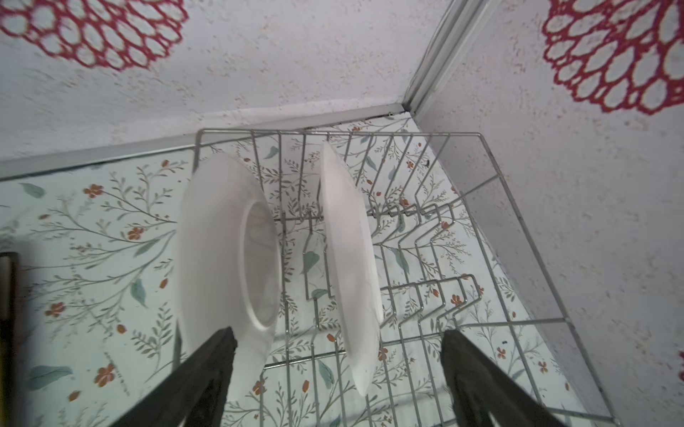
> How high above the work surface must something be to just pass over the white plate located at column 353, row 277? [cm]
18.8 cm.
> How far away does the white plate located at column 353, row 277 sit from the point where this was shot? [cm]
13.6 cm.
